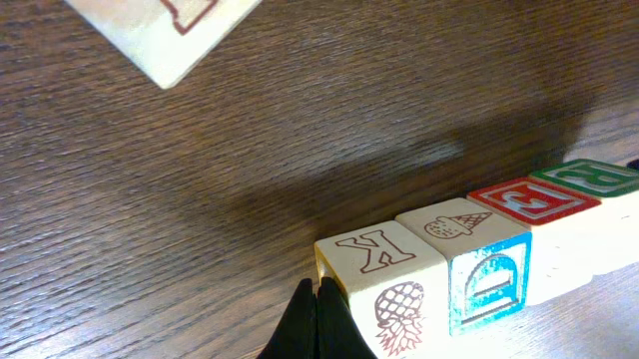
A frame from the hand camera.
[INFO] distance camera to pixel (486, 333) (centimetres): 15.7
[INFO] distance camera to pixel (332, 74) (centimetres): 9.6
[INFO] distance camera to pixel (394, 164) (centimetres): 11.2
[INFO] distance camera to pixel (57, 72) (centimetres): 7.4
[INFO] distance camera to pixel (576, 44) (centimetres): 12.4
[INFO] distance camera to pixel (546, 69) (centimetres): 12.3
